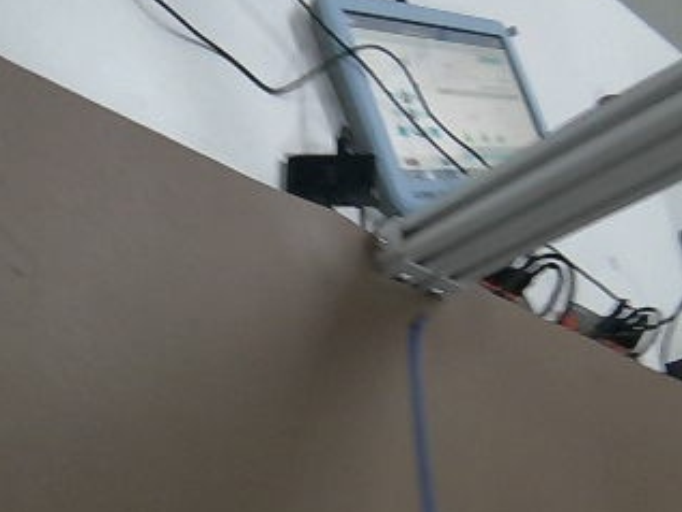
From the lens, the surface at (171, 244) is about 54.3 centimetres away.
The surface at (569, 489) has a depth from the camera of 72.4 centimetres.
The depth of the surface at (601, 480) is 75.8 centimetres.
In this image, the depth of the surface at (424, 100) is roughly 94.0 centimetres.
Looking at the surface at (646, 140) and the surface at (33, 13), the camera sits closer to the surface at (646, 140).
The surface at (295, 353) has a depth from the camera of 57.9 centimetres.
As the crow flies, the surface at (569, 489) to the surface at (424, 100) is 38.8 centimetres.
